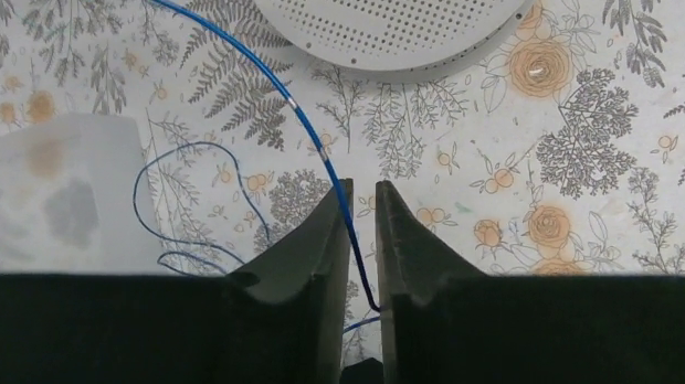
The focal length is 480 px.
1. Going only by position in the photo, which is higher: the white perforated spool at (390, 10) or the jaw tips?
The white perforated spool at (390, 10).
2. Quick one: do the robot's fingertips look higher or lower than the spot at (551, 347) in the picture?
Higher.
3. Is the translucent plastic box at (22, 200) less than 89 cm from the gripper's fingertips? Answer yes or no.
Yes.
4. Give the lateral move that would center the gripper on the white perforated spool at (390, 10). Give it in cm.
Right 1.3 cm.
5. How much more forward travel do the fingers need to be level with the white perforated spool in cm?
Approximately 14.8 cm.
